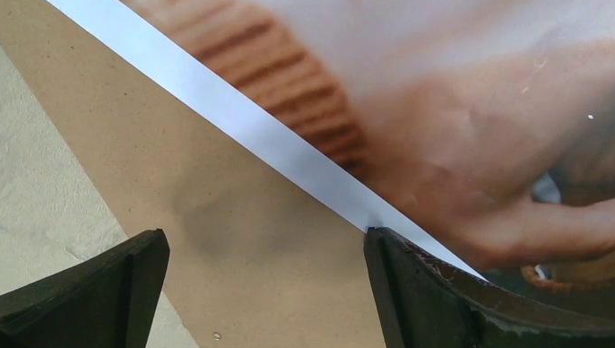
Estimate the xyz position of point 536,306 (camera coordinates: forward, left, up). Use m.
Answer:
(0.080, -0.047, -0.027)

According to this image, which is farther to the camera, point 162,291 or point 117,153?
point 162,291

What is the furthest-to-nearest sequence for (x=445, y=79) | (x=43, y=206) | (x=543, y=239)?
(x=43, y=206) > (x=543, y=239) > (x=445, y=79)

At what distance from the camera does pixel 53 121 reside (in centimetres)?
14.7

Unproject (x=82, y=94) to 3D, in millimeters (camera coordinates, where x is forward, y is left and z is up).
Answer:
(140, 85, 30)

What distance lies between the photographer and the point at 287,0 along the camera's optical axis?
116mm

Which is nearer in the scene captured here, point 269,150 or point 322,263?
point 269,150

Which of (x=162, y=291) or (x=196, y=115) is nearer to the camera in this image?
(x=196, y=115)

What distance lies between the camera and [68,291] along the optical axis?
8.3 cm

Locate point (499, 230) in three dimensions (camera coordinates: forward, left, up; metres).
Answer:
(0.144, -0.070, -0.021)

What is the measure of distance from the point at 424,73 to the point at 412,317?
0.239 feet

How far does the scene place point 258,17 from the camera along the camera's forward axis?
0.12m

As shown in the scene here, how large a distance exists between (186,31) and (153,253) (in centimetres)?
7.5

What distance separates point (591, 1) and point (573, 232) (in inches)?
3.04

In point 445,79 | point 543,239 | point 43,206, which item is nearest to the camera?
point 445,79

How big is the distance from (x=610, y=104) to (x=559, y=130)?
0.01 meters

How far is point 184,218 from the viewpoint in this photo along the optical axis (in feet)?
0.53

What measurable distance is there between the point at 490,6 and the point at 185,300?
17.4 cm

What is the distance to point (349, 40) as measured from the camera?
11.9 cm

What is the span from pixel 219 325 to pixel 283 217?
0.08 m

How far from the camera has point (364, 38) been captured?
11.8 cm

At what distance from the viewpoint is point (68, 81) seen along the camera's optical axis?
0.14 metres

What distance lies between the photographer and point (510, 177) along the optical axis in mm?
133
